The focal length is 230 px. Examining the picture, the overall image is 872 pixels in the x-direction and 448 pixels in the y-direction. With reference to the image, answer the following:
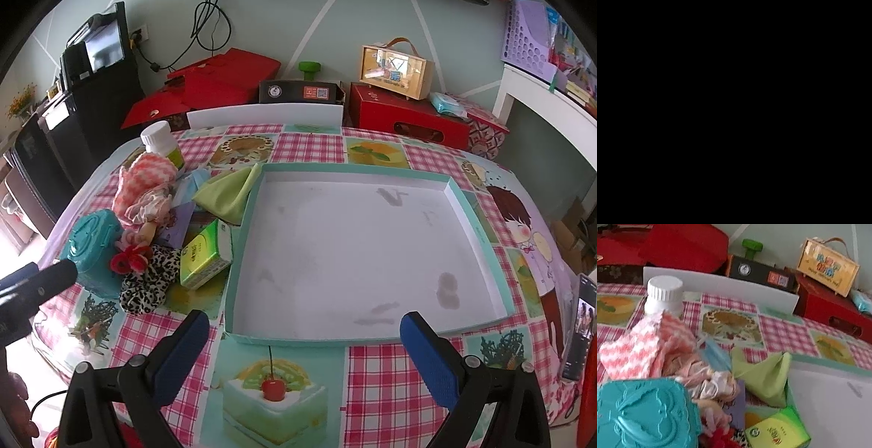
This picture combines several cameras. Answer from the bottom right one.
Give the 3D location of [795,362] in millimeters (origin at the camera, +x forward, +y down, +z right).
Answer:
(364, 39, 102)

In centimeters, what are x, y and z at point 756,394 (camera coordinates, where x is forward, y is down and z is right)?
(27.9, 7.3, 2.9)

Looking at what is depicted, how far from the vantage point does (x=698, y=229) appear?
62.2 cm

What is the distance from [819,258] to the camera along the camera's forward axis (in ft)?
2.323

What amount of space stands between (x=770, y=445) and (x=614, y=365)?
0.206 meters

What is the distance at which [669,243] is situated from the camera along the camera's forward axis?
1.656ft

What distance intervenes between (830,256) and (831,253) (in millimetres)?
14

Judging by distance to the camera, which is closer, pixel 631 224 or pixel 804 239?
pixel 631 224

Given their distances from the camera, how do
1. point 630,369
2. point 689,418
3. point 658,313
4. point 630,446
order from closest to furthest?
point 630,446 → point 689,418 → point 630,369 → point 658,313

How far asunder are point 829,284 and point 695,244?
0.459 m

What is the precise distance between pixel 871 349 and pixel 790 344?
1.060 ft

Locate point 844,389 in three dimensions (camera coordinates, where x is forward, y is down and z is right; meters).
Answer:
(0.372, 0.082, 0.207)

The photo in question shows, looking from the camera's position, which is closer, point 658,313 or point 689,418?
point 689,418

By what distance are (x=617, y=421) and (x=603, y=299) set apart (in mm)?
361

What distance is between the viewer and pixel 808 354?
429 mm

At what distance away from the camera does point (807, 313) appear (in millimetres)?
634

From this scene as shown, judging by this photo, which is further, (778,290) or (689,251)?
(778,290)

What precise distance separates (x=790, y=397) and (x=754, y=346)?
13.4 cm

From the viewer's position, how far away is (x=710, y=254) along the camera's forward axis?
529 millimetres

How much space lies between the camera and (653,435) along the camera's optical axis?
0.132 metres

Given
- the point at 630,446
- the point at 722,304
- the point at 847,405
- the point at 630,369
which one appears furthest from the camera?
the point at 722,304

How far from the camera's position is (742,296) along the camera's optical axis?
568mm

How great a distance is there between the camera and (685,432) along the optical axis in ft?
0.471
